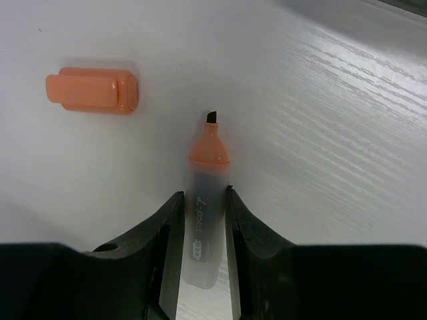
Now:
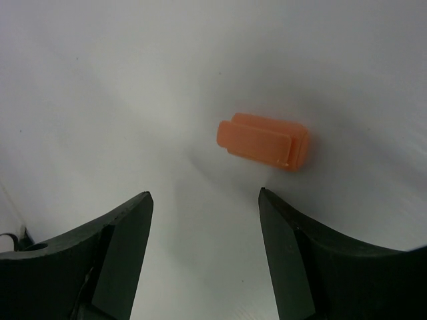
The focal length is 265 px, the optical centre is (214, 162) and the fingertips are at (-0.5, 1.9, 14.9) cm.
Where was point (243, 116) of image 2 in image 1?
[70, 69]
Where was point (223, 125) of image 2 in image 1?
[51, 79]
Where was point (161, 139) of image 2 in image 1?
out of view
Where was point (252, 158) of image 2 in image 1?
[88, 109]
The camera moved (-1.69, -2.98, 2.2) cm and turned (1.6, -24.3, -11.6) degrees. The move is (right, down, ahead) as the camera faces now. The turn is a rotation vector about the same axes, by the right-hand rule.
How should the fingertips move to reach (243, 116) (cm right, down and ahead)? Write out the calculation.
Match in image 1: (70, 69)
Lens distortion: small
With the camera's turn undone = (70, 69) rotated by (-1.6, 24.3, 11.6) degrees = (212, 73)
Parallax in y = 73 − 116 = -43 px
Pixels from centre = 73 − 162 = -89 px
Depth = (focal length × move down − pixels from centre × move ahead) ÷ parallax = (265 × (-2.98) − (-89) × 2.2) ÷ (-43) = (-789.7 − (-195.8)) ÷ (-43) = -593.9 ÷ (-43) = 13.8 cm
Right of the camera = (x − centre x) × depth ÷ focal length = (243 − 214) × 13.8 ÷ 265 = 1.5 cm
Down from the camera = (y − centre y) × depth ÷ focal length = (116 − 162) × 13.8 ÷ 265 = -2.4 cm
From the fingertips = (right, down, depth) − fingertips = (1.5, -2.4, 13.8) − (-0.5, 1.9, 14.9) = (2.0, -4.3, -1.1) cm
Is that point where the fingertips would close? no
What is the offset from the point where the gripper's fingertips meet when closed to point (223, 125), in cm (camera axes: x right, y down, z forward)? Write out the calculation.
Match in image 1: (51, 79)
Lens distortion: small
With the camera's turn undone = (51, 79) rotated by (-1.6, 24.3, 11.6) degrees = (196, 81)
Parallax in y = 81 − 125 = -44 px
Pixels from centre = 81 − 162 = -81 px
Depth = (focal length × move down − pixels from centre × move ahead) ÷ parallax = (265 × (-2.98) − (-81) × 2.2) ÷ (-44) = (-789.7 − (-178.2)) ÷ (-44) = -611.5 ÷ (-44) = 13.9 cm
Right of the camera = (x − centre x) × depth ÷ focal length = (223 − 214) × 13.9 ÷ 265 = 0.5 cm
Down from the camera = (y − centre y) × depth ÷ focal length = (125 − 162) × 13.9 ÷ 265 = -1.9 cm
From the fingertips = (right, down, depth) − fingertips = (0.5, -1.9, 13.9) − (-0.5, 1.9, 14.9) = (1.0, -3.8, -1.0) cm
Is that point where the fingertips would close? no
